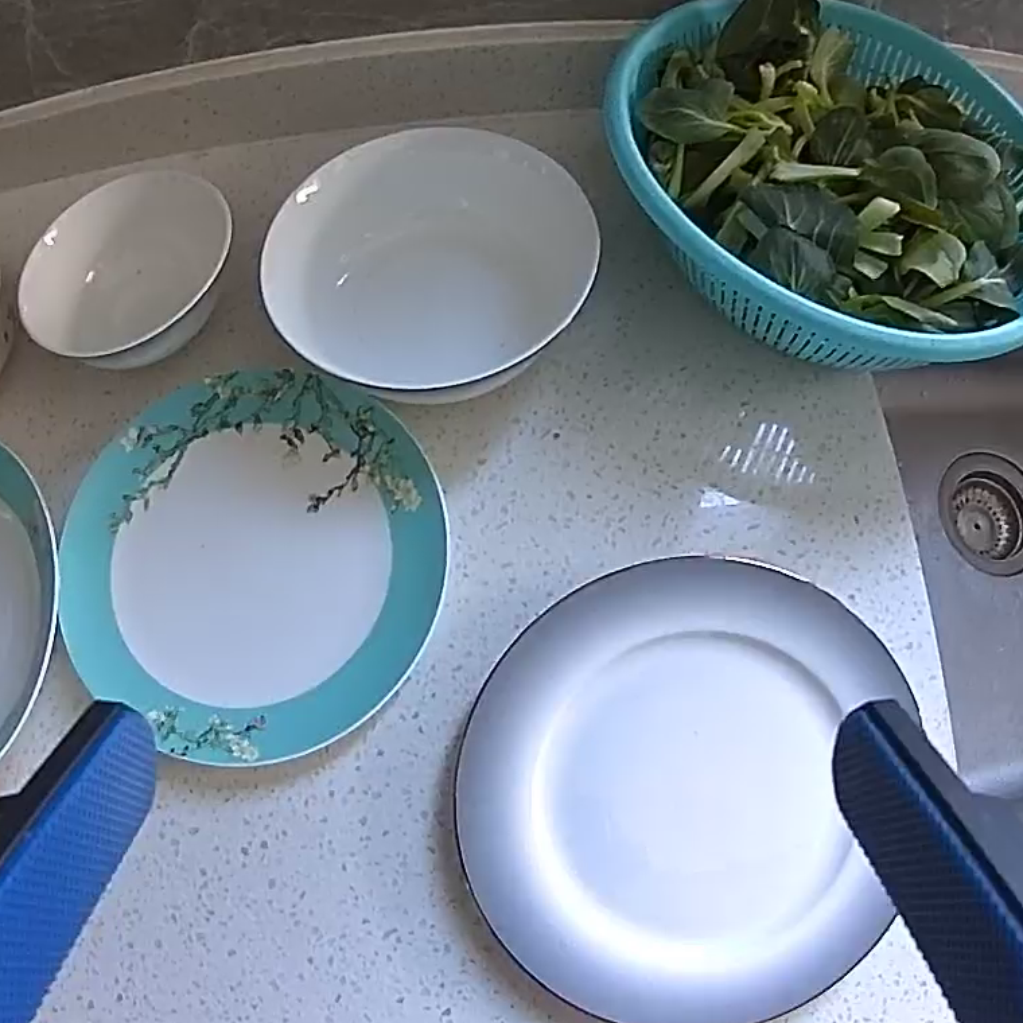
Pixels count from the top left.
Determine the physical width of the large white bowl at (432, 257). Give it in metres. 0.149 m
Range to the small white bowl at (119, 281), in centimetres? 39.2 cm
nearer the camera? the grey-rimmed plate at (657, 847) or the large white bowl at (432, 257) the grey-rimmed plate
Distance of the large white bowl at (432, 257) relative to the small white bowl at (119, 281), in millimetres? 166 mm
